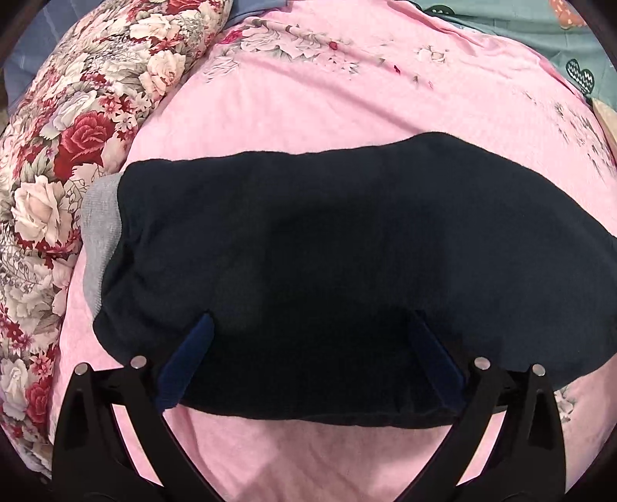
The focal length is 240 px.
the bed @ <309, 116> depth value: 7 in.
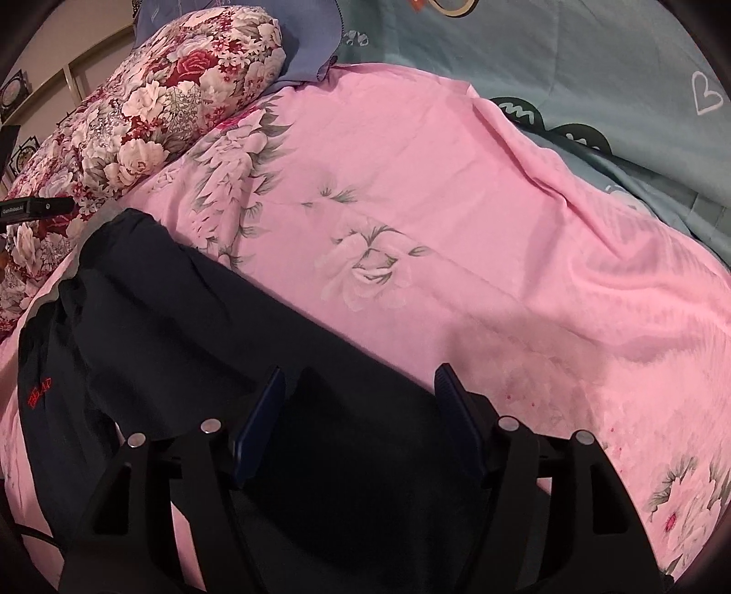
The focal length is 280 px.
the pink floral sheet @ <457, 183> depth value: 8 in.
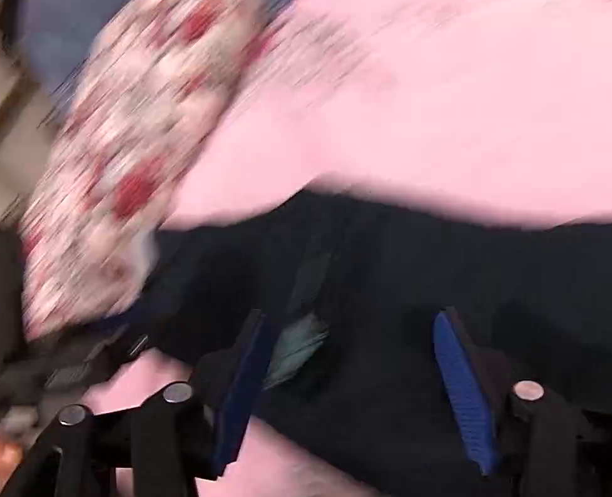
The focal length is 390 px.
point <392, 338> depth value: 8 in.
